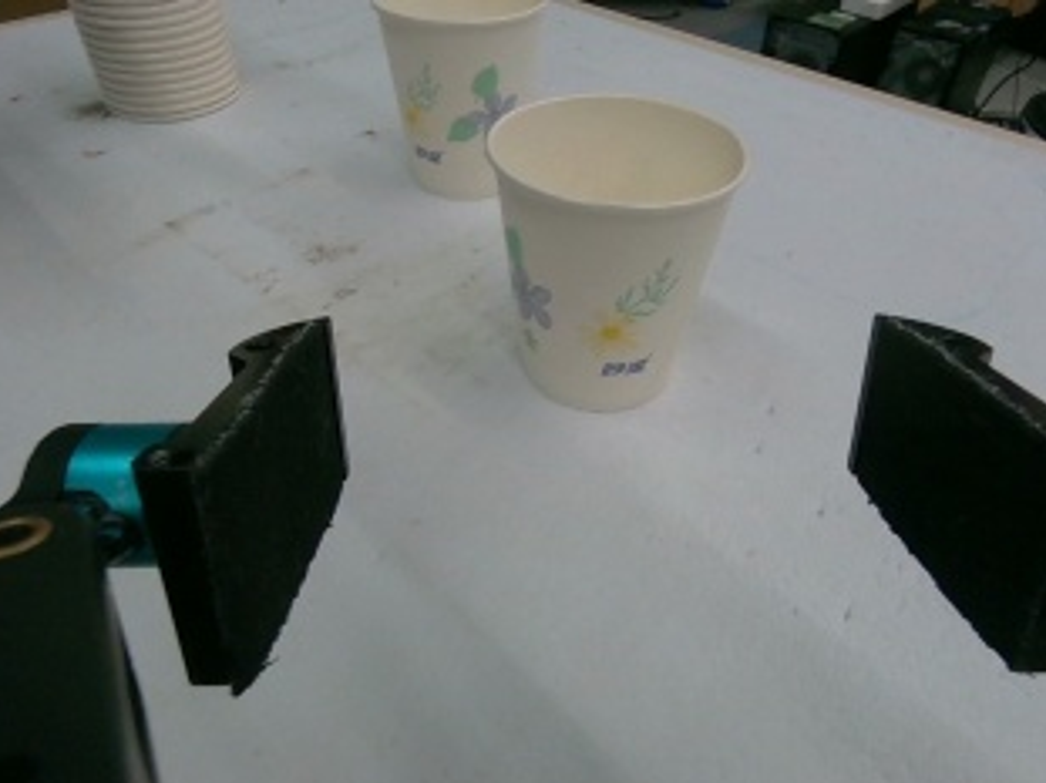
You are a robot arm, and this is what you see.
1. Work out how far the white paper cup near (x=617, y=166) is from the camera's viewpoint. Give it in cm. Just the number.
24
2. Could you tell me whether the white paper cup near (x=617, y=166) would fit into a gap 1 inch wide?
nope
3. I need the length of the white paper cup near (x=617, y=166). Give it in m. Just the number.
0.10
